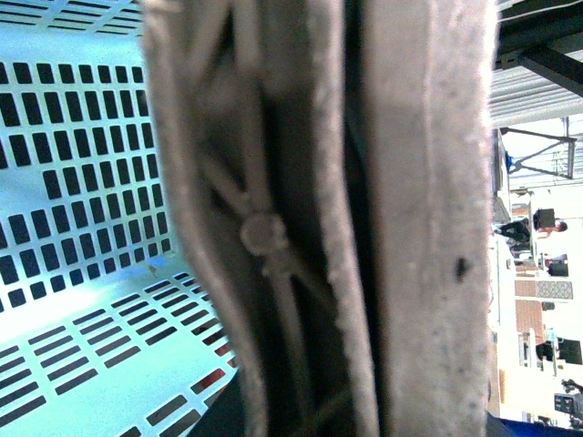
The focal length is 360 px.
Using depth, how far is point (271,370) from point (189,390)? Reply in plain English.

In the real scene, point (271,370) and point (189,390) are separated by 2.0 inches, point to point.

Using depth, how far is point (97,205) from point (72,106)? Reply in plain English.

In the real scene, point (97,205) and point (72,106) are separated by 1.3 inches, point to point.

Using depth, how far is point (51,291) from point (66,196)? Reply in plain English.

In the real scene, point (51,291) and point (66,196) are separated by 1.3 inches, point to point.

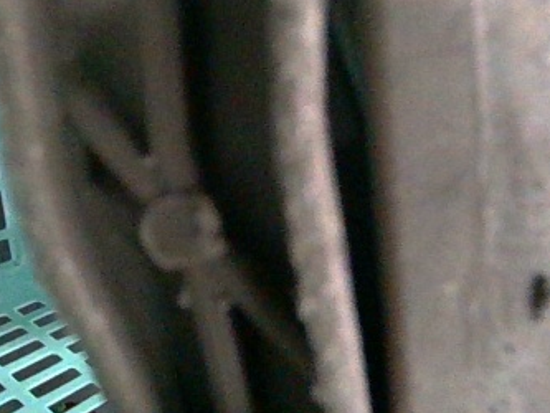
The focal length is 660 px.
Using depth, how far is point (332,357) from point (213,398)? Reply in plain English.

In the real scene, point (332,357) and point (213,398) are separated by 0.5 inches, point to point.

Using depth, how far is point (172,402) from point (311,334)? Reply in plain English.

In the real scene, point (172,402) and point (311,334) are separated by 0.6 inches, point to point.

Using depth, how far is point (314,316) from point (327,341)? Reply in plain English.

In the real scene, point (314,316) and point (327,341) are separated by 0.1 inches, point to point.

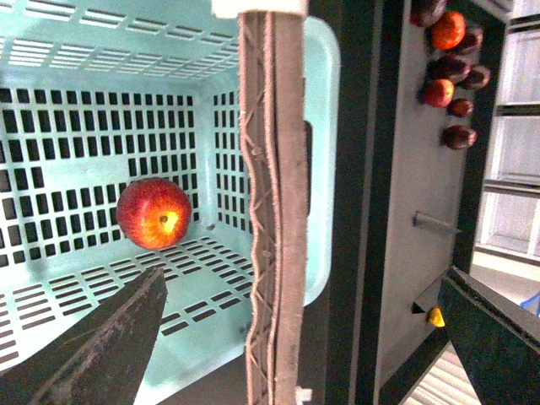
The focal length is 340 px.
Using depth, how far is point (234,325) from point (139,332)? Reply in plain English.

In the real scene, point (234,325) and point (139,332) are separated by 9.2 inches, point to point.

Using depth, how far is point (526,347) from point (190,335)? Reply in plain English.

In the real scene, point (526,347) and point (190,335) are separated by 10.5 inches, point to point.

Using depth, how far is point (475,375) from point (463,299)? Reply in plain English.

In the real scene, point (475,375) and point (463,299) are separated by 0.8 inches, point to point.

